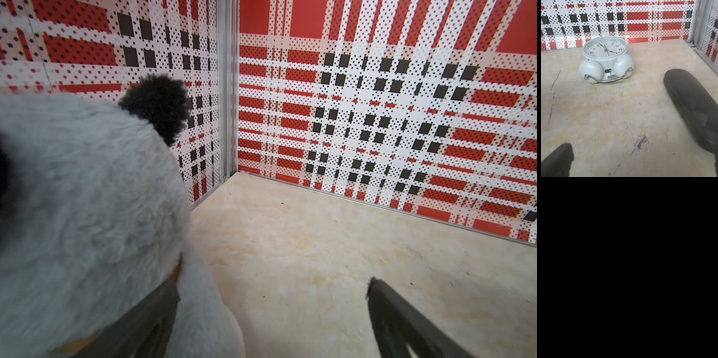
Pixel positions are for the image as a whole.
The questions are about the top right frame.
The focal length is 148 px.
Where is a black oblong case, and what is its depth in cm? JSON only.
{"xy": [698, 108], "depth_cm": 23.1}
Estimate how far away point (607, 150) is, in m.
0.213
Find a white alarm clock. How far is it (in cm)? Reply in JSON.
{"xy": [605, 59], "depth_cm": 30.2}
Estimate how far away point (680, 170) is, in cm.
19.5
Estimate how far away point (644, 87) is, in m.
0.317
